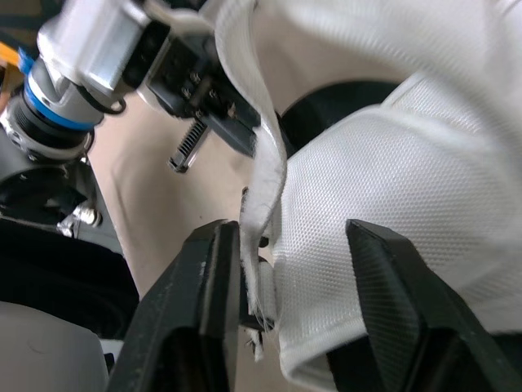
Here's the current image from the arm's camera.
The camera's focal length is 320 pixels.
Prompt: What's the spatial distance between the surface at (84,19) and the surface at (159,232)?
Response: 18.1 cm

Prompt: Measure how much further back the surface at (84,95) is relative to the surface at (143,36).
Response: It's 7.2 cm deeper.

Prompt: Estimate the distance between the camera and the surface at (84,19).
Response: Roughly 12.8 cm from the viewpoint.

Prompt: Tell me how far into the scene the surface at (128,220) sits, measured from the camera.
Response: Around 32.1 cm.

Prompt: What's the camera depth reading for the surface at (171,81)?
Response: It's 17.2 cm away.

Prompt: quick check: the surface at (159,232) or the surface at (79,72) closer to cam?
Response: Looks like the surface at (79,72).

